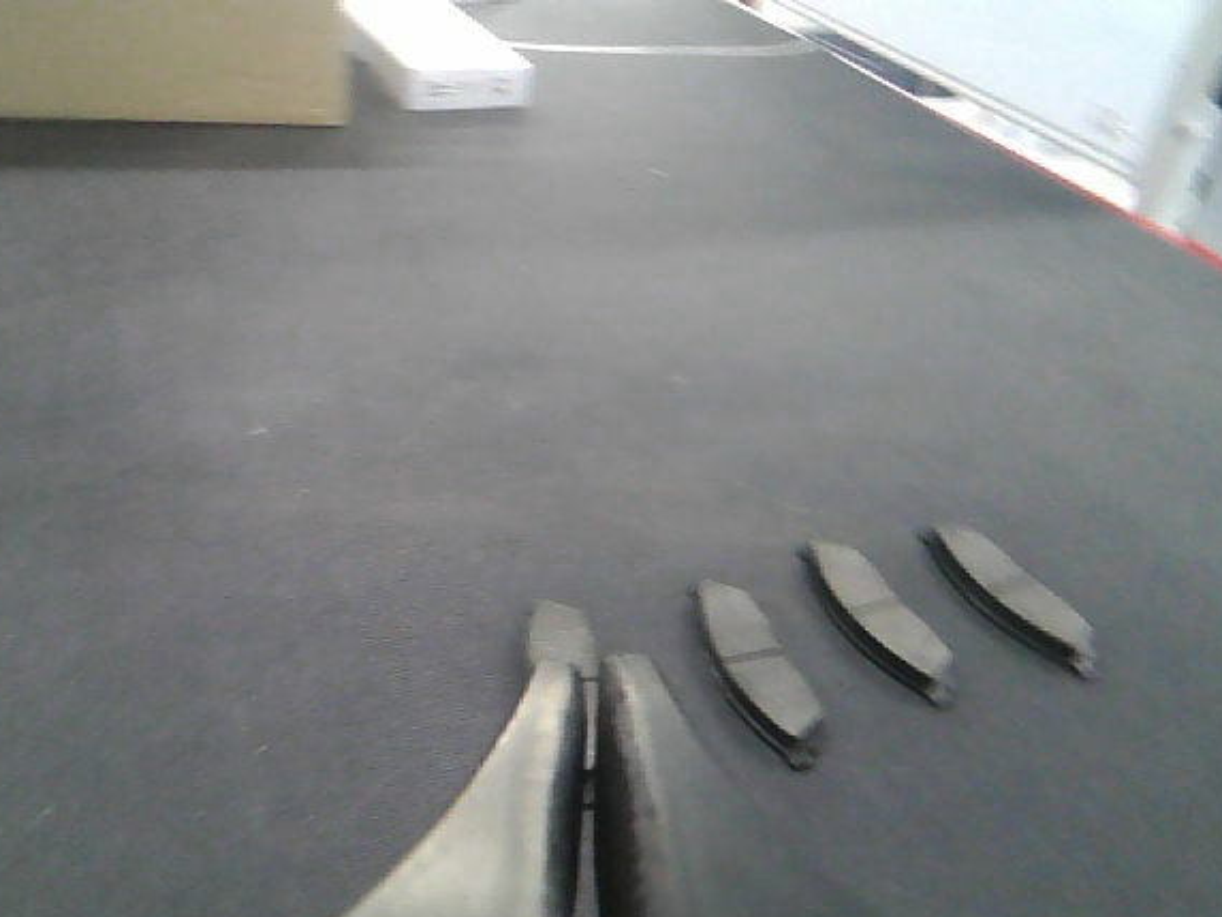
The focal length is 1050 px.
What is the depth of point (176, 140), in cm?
100.0
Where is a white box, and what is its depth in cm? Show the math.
Position in the image: (439, 63)
Edges: (364, 55), (520, 55)
Apparent size = 520 - 364 = 156 px
Physical size ≈ 18.4 cm
Depth = focal length * physical size / apparent size = 1050 * 18.4 / 156 = 123.8 cm
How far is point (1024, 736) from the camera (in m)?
0.490
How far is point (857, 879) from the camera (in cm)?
41.8
